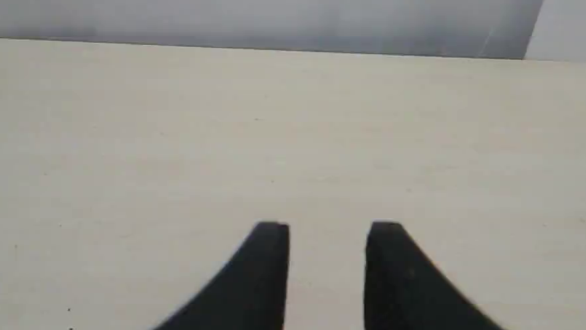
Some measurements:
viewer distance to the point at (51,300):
36 centimeters
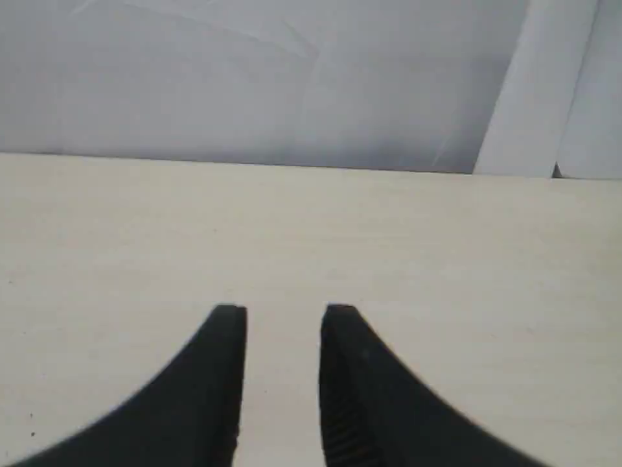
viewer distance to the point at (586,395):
40 centimeters
